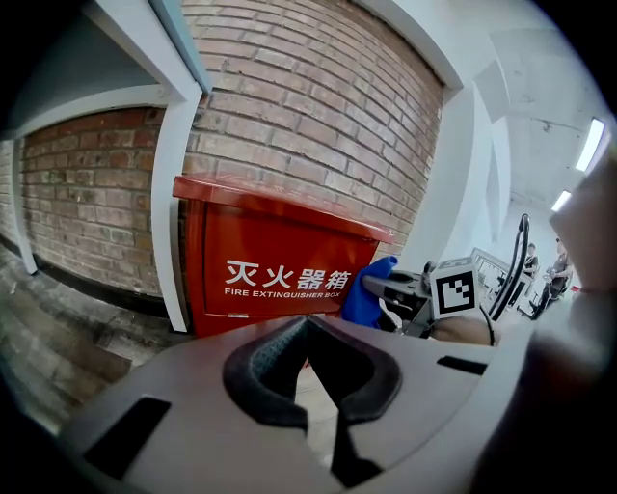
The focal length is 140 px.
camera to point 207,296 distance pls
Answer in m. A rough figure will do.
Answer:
0.20
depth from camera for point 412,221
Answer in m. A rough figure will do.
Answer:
0.65
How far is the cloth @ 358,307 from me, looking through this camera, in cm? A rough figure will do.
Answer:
27
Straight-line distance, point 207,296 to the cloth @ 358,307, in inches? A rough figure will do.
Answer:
11
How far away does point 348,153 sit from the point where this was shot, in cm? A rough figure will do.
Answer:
41
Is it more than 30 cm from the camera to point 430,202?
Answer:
Yes.
